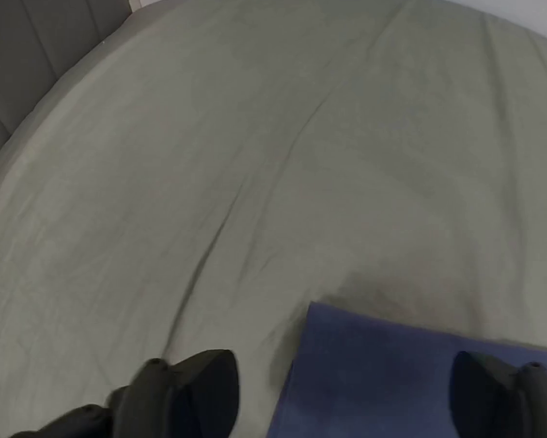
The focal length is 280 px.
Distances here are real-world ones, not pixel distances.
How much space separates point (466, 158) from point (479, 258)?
0.083m

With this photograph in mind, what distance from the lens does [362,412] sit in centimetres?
10.1

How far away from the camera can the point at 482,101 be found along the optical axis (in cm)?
19.8

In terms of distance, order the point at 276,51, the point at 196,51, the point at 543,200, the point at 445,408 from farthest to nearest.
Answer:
the point at 196,51 > the point at 276,51 > the point at 543,200 > the point at 445,408

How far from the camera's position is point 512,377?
2.01 inches

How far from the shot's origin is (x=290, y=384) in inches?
4.50

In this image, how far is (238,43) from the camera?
0.991ft

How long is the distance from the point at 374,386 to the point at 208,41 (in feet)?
1.333

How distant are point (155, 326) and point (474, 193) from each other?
215 mm

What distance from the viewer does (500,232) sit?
13.2 cm

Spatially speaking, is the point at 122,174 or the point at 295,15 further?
the point at 295,15

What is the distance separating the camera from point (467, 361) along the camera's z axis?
75mm

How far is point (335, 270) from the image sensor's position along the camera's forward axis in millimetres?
140

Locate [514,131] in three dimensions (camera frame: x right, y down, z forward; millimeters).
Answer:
(212, -86, 174)

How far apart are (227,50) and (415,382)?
0.362 m

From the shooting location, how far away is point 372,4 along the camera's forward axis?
0.361 meters

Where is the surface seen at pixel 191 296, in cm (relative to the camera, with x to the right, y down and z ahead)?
(-4.7, 4.2, 14.7)

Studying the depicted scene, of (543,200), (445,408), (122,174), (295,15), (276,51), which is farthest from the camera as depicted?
(295,15)

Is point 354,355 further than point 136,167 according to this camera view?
No

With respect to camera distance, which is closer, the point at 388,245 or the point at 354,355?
the point at 354,355

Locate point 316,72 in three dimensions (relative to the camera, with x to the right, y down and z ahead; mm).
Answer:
(35, -141, 241)

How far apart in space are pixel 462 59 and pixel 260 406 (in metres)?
0.392

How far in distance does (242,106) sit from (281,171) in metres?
0.085
